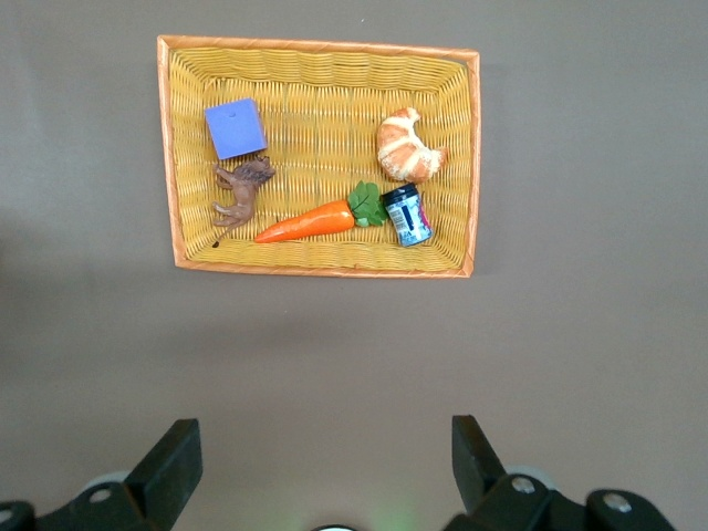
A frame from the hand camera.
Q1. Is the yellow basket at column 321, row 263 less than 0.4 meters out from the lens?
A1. no

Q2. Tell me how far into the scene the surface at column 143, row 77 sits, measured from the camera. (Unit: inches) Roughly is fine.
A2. About 22 inches from the camera.

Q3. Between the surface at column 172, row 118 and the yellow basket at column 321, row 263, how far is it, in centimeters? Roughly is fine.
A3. Looks like 26 centimeters.

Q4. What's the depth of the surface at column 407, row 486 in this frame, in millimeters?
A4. The depth is 670 millimeters.

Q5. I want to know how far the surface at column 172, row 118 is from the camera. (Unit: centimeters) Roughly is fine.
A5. The surface at column 172, row 118 sits about 53 centimeters away.

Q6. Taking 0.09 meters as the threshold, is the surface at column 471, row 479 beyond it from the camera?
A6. yes

